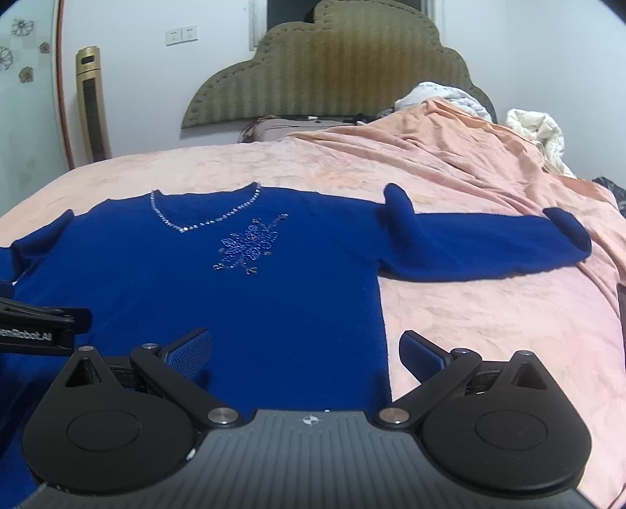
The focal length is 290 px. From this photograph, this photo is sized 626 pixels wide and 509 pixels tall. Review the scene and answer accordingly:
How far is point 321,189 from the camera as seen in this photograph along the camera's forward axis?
1.403 feet

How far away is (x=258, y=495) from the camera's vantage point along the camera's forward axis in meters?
0.036

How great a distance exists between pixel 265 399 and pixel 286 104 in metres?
1.540

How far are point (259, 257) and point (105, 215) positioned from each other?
0.280 metres

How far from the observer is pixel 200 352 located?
0.364 feet

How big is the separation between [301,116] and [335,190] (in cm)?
122.9

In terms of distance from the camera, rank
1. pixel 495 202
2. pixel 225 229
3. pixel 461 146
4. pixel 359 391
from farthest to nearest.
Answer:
pixel 461 146
pixel 495 202
pixel 225 229
pixel 359 391

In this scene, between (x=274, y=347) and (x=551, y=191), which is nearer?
(x=274, y=347)

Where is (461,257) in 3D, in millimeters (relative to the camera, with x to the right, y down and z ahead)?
(153, -6, 268)

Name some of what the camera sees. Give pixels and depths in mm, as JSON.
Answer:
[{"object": "bed", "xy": [489, 325], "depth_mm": 201}]

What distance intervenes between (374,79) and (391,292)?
1.607 meters

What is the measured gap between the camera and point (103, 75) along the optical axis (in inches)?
40.29

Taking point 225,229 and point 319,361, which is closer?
point 319,361

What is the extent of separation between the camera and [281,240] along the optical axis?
0.308m

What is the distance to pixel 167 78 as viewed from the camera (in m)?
1.165

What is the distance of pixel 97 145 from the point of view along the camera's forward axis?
1041mm

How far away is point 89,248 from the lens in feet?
0.947

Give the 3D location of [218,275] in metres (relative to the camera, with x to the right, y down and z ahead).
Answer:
(-0.083, 0.011, 0.257)
